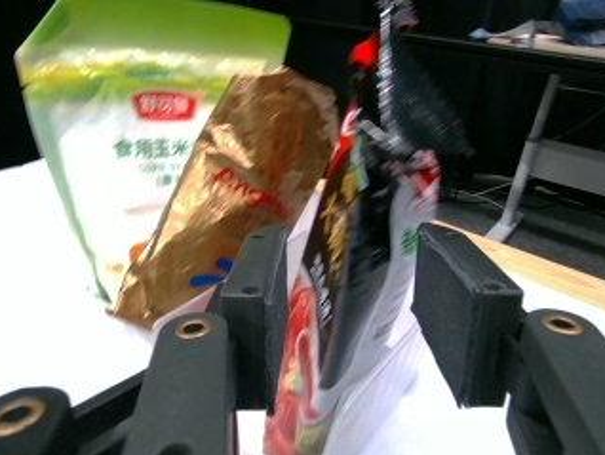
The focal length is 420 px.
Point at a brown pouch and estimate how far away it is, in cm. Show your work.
Position in the image: (253, 168)
Edges: (182, 304), (302, 77)
Size in the image = sqrt((302 - 182)^2 + (304 - 77)^2) = 257 px
Actual size ≈ 14.8 cm
Depth = focal length * actual size / size in the image = 420 * 14.8 / 257 = 24.2 cm
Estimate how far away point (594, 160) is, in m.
1.42
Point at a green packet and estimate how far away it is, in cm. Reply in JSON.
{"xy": [128, 63], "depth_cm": 25.1}
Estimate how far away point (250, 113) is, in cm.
22.9
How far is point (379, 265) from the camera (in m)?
0.11
